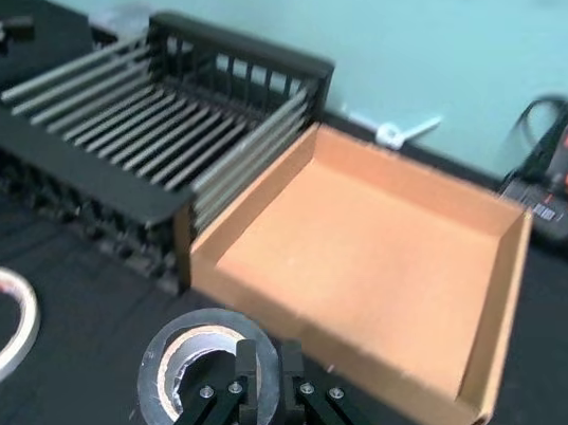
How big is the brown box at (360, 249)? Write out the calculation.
Real span ≈ 20.2 cm
Endpoints: (253, 184), (508, 339)
Span in pixels = √((508 − 253)² + (339 − 184)²) = 298 px
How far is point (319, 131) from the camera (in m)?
0.403
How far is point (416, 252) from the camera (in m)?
0.348
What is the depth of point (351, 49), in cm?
44.9
